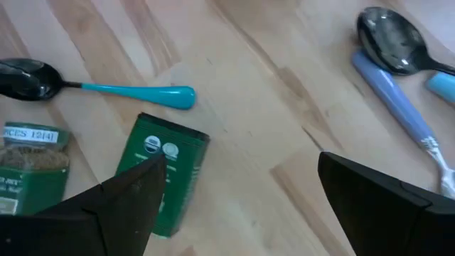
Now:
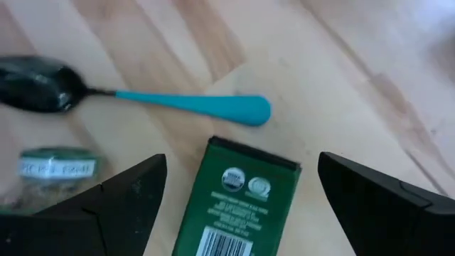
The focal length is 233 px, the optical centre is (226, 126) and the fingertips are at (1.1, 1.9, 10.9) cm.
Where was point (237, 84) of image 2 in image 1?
[172, 78]
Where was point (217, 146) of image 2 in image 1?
[143, 120]
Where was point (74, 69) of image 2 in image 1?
[55, 69]
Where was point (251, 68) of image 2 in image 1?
[184, 66]
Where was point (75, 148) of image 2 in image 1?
[51, 126]
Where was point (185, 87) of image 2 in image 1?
[134, 81]
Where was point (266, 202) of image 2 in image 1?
[175, 161]
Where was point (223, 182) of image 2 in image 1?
[145, 146]
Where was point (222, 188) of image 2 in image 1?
[144, 150]
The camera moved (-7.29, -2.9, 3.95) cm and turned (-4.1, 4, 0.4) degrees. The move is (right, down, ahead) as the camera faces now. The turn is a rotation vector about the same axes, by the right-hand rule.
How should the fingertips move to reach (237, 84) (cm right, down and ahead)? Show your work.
Same point in image 1: (172, 78)
Lens distortion: small
Corrected for the turn = (172, 78) rotated by (4.1, -4, -0.4) degrees = (153, 60)
Parallax in x = 153 - 237 = -84 px
Pixels from centre = 153 - 226 = -73 px
Depth = (focal length × move right - pixels from centre × move ahead) / parallax = (233 × (-7.29) - (-73) × 3.95) / (-84) = (-1698.57 - (-288.35)) / (-84) = -1410.22 / (-84) = 16.8 cm
Right of the camera = (x - centre x) × depth / focal length = (237 - 226) × 16.8 / 233 = 0.8 cm
Down from the camera = (y - centre y) × depth / focal length = (84 - 126) × 16.8 / 233 = -3.0 cm
Offset = (right, down, depth) - fingertips = (0.8, -3.0, 16.8) - (1.1, 1.9, 10.9) = (-0.3, -4.9, 5.9) cm
Is that point where the fingertips would close? no
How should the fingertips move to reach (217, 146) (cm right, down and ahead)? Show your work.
Same point in image 1: (143, 120)
Lens distortion: small
Corrected for the turn = (143, 120) rotated by (4.1, -4, -0.4) degrees = (124, 104)
Parallax in x = 124 - 217 = -93 px
Pixels from centre = 124 - 226 = -102 px
Depth = (focal length × move right - pixels from centre × move ahead) / parallax = (233 × (-7.29) - (-102) × 3.95) / (-93) = (-1698.57 - (-402.9)) / (-93) = -1295.67 / (-93) = 13.9 cm
Right of the camera = (x - centre x) × depth / focal length = (217 - 226) × 13.9 / 233 = -0.5 cm
Down from the camera = (y - centre y) × depth / focal length = (146 - 126) × 13.9 / 233 = 1.2 cm
Offset = (right, down, depth) - fingertips = (-0.5, 1.2, 13.9) - (1.1, 1.9, 10.9) = (-1.6, -0.7, 3.0) cm
Is that point where the fingertips would close? no
